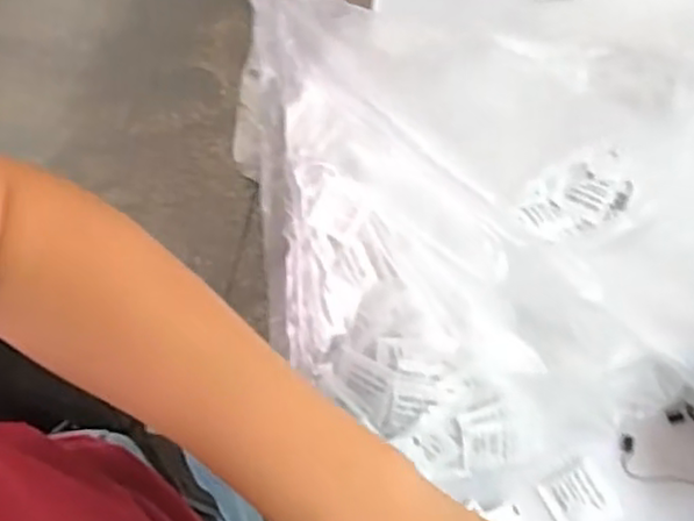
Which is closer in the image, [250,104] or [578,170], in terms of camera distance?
[578,170]

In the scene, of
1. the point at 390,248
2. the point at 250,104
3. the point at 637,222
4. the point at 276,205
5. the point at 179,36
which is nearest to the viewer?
the point at 637,222

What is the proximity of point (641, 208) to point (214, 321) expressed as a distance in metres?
0.261

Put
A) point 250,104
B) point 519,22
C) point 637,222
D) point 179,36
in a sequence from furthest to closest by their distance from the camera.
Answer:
point 179,36, point 250,104, point 519,22, point 637,222

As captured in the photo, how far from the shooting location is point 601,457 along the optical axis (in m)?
0.523

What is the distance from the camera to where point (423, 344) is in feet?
1.604

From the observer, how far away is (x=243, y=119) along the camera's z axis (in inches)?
54.63

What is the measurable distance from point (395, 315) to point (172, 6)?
1.362 m

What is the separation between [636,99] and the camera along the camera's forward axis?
59.3cm

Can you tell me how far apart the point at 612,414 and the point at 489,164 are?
181 millimetres

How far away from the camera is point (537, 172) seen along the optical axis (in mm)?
455

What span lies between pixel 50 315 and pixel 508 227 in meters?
0.254

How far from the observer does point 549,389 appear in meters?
0.480

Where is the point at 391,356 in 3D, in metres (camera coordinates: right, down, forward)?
(0.028, 0.060, 0.486)

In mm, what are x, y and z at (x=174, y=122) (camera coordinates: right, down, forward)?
(-331, -265, 1478)

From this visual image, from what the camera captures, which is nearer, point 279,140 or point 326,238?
point 326,238

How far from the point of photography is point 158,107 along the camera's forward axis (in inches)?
58.76

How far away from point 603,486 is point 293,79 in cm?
36.6

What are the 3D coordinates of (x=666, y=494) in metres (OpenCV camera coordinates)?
(0.214, 0.156, 0.522)

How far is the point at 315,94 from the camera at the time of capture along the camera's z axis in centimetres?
57.4

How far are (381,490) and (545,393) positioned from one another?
24.1cm

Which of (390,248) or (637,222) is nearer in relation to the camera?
(637,222)

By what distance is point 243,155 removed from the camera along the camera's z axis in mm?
1389
